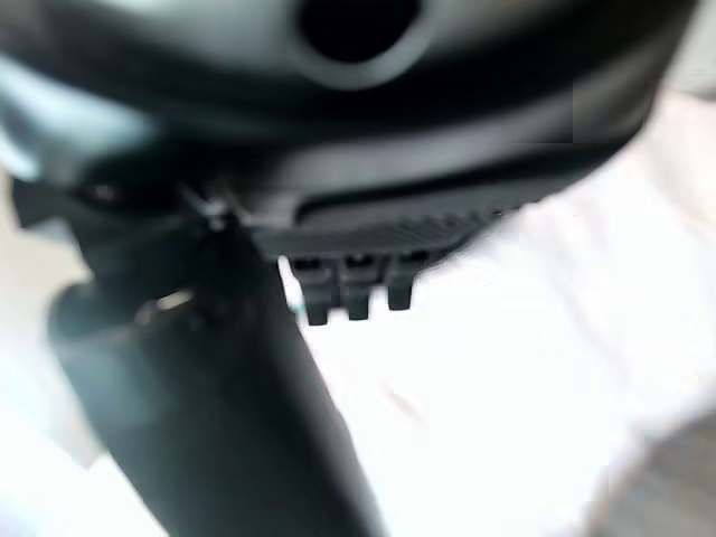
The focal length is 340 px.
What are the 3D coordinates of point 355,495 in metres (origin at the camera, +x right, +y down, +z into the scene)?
(0.000, 0.050, 0.078)

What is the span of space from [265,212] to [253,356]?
27 millimetres

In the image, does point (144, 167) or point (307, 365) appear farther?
point (307, 365)

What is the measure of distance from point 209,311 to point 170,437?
0.94 inches

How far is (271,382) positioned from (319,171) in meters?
0.04

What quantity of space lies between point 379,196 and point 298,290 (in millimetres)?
49

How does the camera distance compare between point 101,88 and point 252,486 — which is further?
point 252,486

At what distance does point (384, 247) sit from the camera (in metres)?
0.07

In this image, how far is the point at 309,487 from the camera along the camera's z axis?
0.226ft

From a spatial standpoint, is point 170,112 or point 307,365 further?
point 307,365

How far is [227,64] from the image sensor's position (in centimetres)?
4.2

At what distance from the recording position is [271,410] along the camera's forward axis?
6.5cm

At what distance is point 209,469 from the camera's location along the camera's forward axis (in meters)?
0.06

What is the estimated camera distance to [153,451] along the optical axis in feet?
0.20

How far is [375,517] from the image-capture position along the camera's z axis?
86 mm

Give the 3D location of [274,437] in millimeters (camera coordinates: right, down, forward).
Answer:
(-16, 31, 65)

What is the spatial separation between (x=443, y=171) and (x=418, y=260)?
0.122 ft

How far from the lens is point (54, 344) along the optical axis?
2.25 inches

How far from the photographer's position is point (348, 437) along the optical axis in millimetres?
83

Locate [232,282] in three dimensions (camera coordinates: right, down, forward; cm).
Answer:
(-2.3, 0.0, 6.3)

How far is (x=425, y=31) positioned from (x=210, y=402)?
0.214ft
